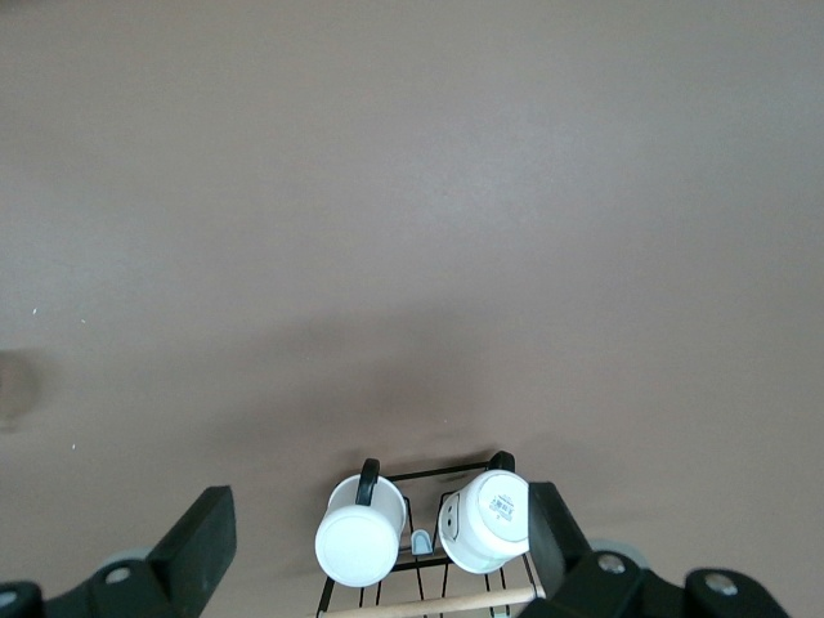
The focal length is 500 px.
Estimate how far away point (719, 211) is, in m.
0.602
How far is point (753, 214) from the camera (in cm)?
60.2
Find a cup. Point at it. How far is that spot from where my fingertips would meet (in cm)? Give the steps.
Where the fingertips would meet: pixel (382, 492), depth ≈ 16.4 cm
Cup: pixel (362, 527), depth ≈ 51.1 cm
Forward = object depth - fingertip depth = 51.1 - 16.4 = 34.7 cm
Right of the fingertips ≈ -4.4 cm
Down from the fingertips ≈ 16.3 cm
Distance = √(forward² + right² + down²) = √(34.7² + (-4.4)² + 16.3²) = 38.6 cm
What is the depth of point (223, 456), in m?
0.656
